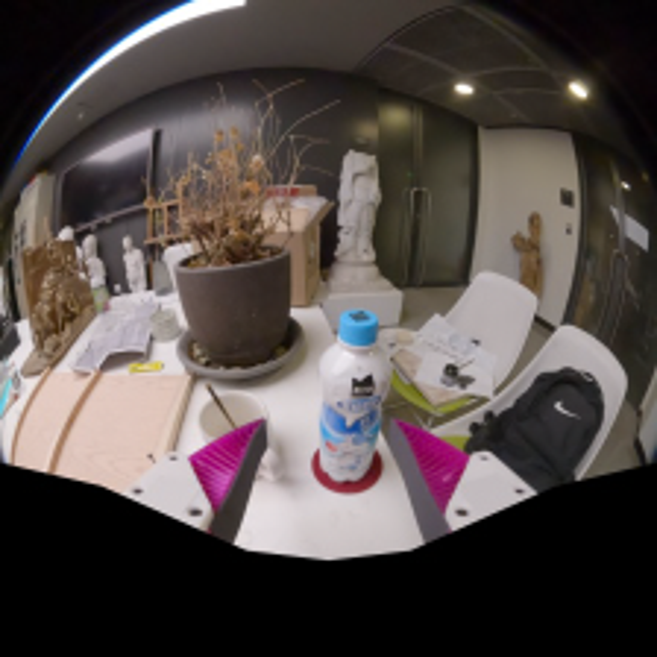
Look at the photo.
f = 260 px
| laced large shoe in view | 0 |
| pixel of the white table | column 294, row 514 |
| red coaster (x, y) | column 347, row 485 |
